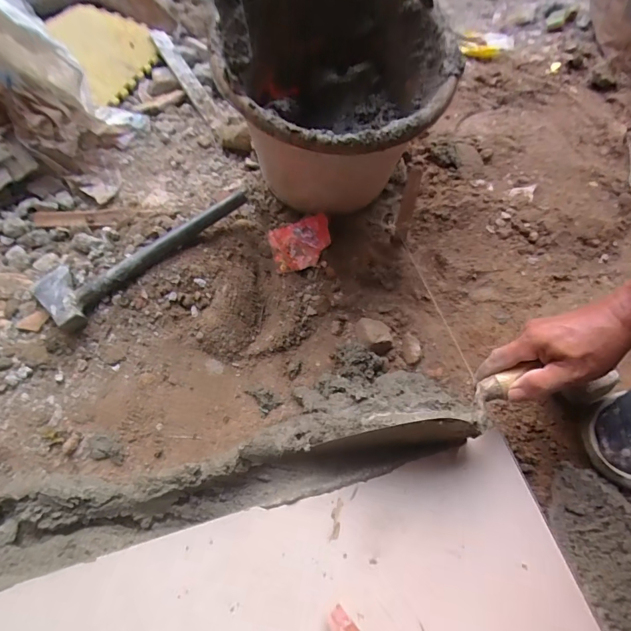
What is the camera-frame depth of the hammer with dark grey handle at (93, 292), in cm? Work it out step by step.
Edge pixels: (61, 330), (246, 190)
Real size parallel to the image plane ≈ 30.3 cm
Apparent size = √((246 − 61)² + (330 − 190)²) = 232 px
Focal length ≈ 400 px
Depth = focal length × real size ÷ apparent size = 400 × 30.3 ÷ 232 = 52.2 cm
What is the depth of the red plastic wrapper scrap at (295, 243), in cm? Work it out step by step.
Edge pixels: (272, 252), (330, 235)
Real size parallel to the image plane ≈ 8.3 cm
Apparent size = √((330 − 272)² + (252 − 235)²) = 60 px
Depth = focal length × real size ÷ apparent size = 400 × 8.3 ÷ 60 = 55.3 cm
